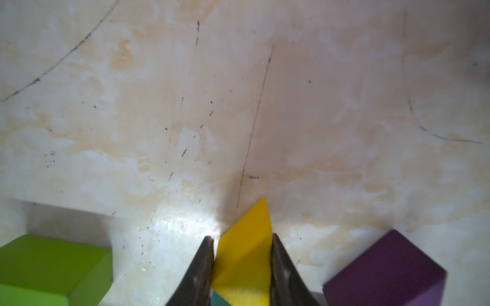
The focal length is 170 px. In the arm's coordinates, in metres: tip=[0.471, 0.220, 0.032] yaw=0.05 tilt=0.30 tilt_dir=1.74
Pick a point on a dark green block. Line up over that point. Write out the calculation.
Dark green block: at (53, 272)
Going straight down, the gripper lands at: (240, 246)
Gap right in the image ≈ -0.103 m
Gap up in the image ≈ -0.014 m
Image right, in the arm's axes = (cos(yaw), sin(yaw)) = (cos(0.05), sin(0.05)) = (0.999, 0.050)
Image up, in the arm's axes = (-sin(yaw), cos(yaw)) = (-0.050, 0.999)
Move = gap right * image right + gap up * image up = -0.103 * (0.999, 0.050) + (-0.014) * (-0.050, 0.999) = (-0.102, -0.019) m
Target = tip + move = (0.471, 0.220) + (-0.102, -0.019) = (0.369, 0.201) m
Distance to move = sqrt((-0.102)^2 + (-0.019)^2) = 0.104 m
Lined up to begin with (within 0.02 m)? 0.104 >= 0.02, so no
